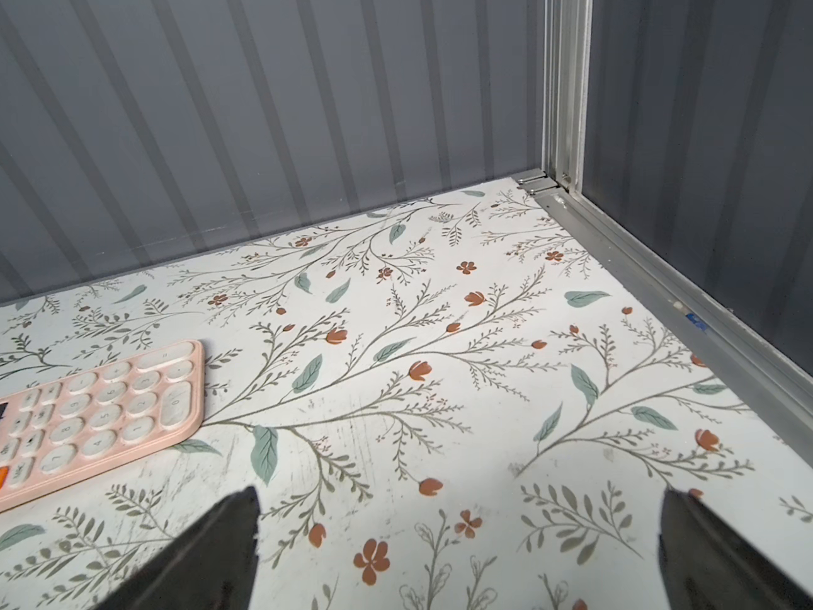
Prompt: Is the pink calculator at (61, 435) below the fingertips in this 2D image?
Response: No

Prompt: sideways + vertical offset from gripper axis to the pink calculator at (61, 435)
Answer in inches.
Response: Left 9.3 inches / down 4.0 inches

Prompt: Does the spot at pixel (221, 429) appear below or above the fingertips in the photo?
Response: Above

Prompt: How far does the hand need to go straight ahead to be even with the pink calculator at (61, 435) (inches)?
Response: Roughly 4.6 inches

